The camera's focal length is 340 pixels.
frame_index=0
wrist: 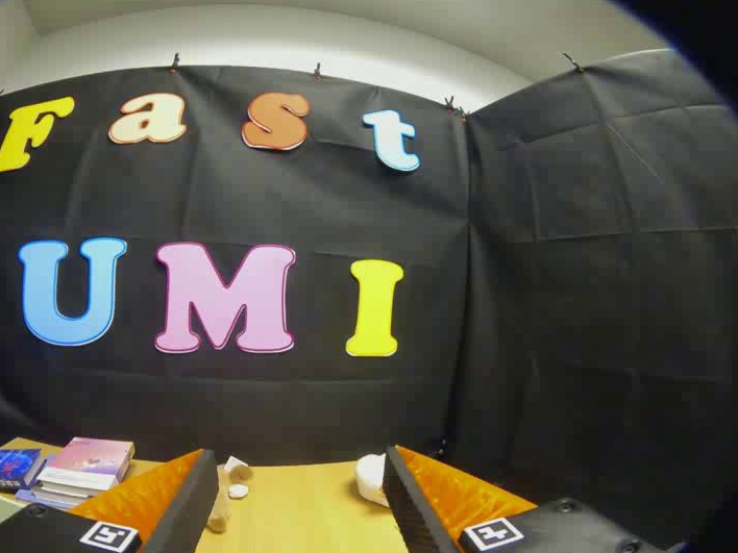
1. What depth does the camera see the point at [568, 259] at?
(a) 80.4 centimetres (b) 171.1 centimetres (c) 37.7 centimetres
a
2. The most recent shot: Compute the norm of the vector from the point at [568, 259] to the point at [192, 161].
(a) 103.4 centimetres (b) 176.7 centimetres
a
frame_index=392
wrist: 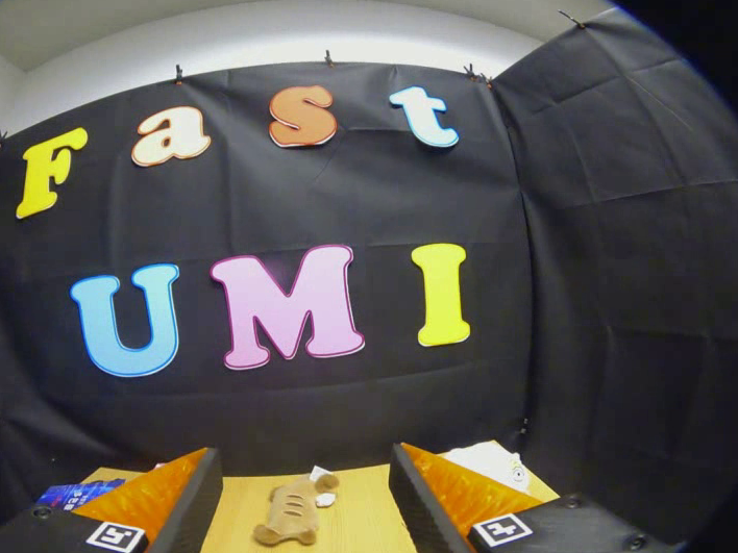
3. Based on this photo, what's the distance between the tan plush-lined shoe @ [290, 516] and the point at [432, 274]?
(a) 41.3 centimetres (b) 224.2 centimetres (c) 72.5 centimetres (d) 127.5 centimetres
c
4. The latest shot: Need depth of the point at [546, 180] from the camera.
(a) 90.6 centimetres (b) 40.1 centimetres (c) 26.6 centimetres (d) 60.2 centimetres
a
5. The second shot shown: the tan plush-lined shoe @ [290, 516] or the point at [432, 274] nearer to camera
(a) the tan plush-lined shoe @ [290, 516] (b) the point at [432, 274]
a
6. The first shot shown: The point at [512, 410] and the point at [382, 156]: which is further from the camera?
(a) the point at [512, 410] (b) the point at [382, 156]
b
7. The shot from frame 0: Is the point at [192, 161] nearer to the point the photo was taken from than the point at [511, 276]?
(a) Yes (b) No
a
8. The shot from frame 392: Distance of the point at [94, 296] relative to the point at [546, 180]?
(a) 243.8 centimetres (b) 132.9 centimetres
b
